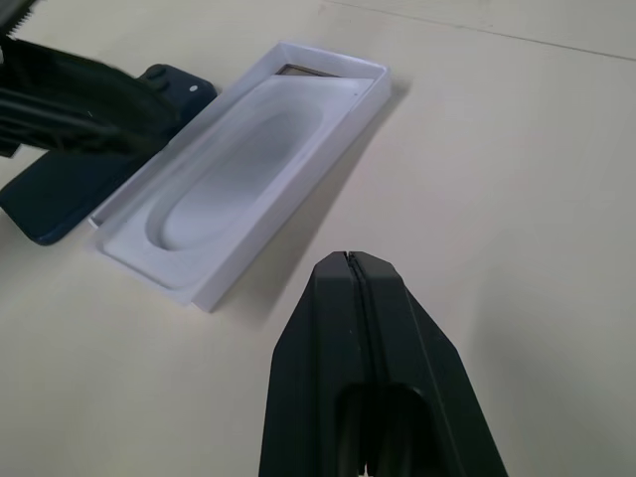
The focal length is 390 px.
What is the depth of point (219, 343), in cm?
17.9
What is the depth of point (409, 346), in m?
0.062
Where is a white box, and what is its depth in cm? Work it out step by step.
Location: (195, 216)
Edges: (139, 276), (328, 52)
Apparent size = sqrt((328 - 139)^2 + (276 - 52)^2) = 293 px
Physical size ≈ 18.0 cm
Depth = focal length * physical size / apparent size = 390 * 18.0 / 293 = 24.0 cm
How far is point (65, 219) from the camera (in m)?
0.244
